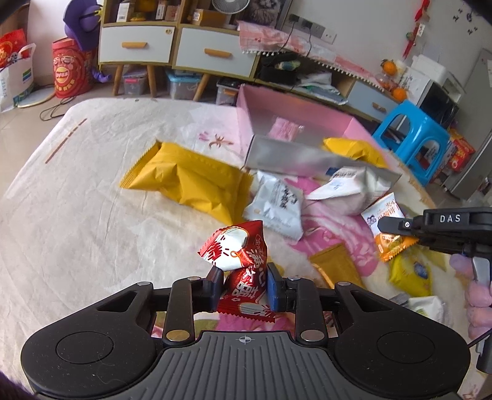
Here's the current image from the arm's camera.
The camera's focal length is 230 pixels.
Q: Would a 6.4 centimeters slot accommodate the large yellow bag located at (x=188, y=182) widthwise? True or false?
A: True
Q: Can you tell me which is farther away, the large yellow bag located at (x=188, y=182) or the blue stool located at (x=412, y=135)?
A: The blue stool
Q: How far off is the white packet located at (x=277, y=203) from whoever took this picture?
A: ~229 millimeters
